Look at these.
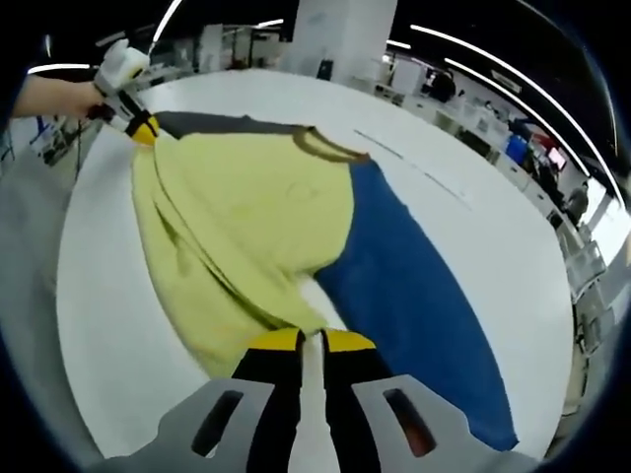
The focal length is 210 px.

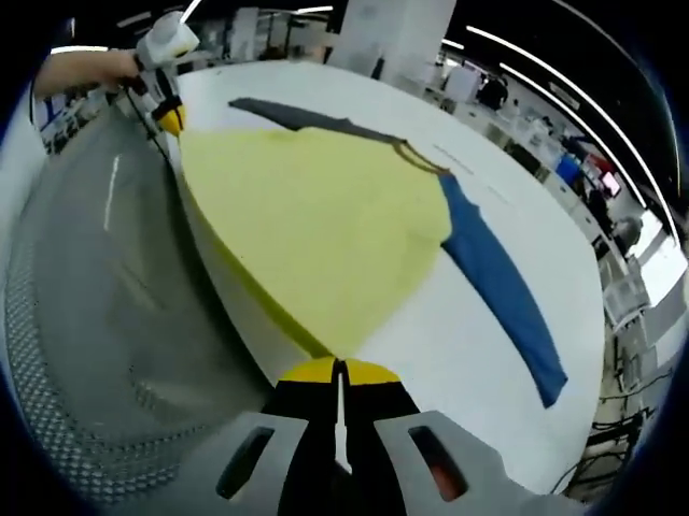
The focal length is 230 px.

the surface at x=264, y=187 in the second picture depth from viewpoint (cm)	26.6
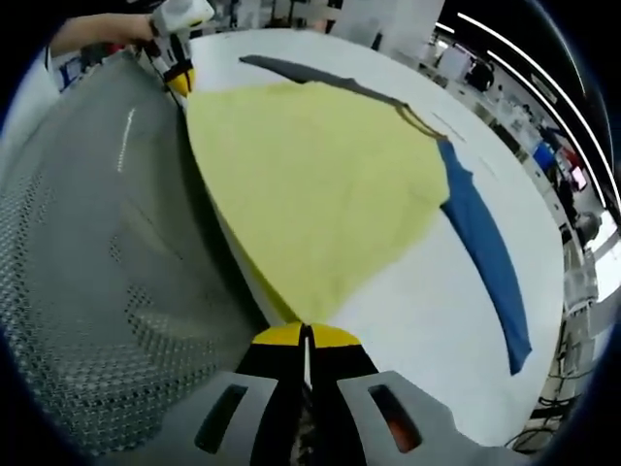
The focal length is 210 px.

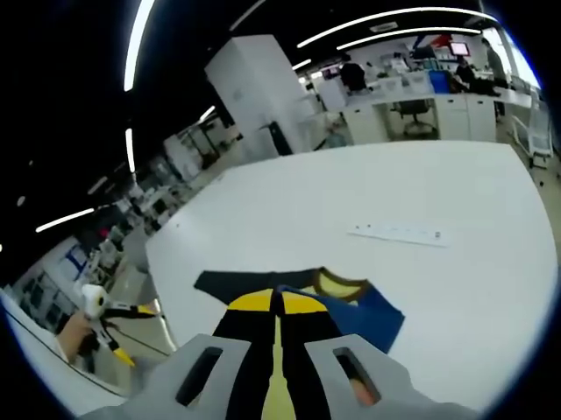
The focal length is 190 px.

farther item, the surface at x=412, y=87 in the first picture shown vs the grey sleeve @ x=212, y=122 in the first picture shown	surface at x=412, y=87 in the first picture shown
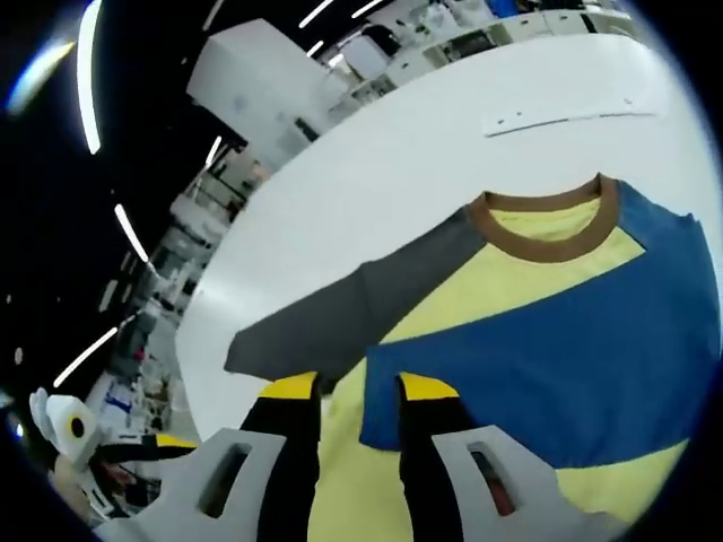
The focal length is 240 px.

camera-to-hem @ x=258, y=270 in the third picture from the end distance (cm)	15.6
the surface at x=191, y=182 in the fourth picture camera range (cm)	547.3
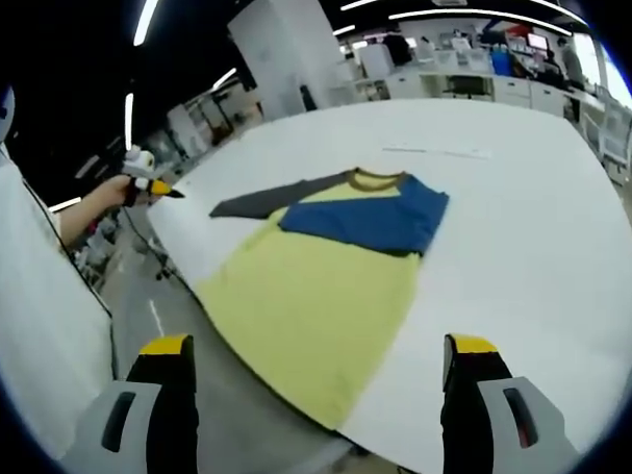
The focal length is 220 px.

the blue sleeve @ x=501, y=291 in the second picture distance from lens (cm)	25.0
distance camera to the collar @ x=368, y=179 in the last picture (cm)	46.4
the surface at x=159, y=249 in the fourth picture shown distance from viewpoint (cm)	112.9
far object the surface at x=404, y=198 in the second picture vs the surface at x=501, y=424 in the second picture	surface at x=404, y=198 in the second picture
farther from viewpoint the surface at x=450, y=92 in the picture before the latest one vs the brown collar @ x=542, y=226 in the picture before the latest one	surface at x=450, y=92 in the picture before the latest one
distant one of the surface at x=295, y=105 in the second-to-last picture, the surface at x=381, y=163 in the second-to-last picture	surface at x=295, y=105 in the second-to-last picture
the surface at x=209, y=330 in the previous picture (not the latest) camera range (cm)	59.8
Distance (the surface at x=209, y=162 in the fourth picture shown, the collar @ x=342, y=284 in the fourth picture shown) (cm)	612.3
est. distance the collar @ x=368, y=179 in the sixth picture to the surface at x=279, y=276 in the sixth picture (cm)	27.9
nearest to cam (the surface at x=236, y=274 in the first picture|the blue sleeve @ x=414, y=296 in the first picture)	surface at x=236, y=274 in the first picture
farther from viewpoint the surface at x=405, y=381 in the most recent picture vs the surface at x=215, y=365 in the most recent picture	surface at x=215, y=365 in the most recent picture
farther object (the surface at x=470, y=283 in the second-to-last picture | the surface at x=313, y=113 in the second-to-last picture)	surface at x=313, y=113 in the second-to-last picture
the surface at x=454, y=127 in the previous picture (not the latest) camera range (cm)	30.7
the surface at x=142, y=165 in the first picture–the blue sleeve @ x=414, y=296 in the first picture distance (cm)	38.2
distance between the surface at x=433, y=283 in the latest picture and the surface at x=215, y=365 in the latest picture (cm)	34.4
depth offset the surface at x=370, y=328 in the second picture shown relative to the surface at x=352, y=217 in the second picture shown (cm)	-7.1
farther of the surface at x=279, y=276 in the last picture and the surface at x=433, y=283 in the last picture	surface at x=279, y=276 in the last picture
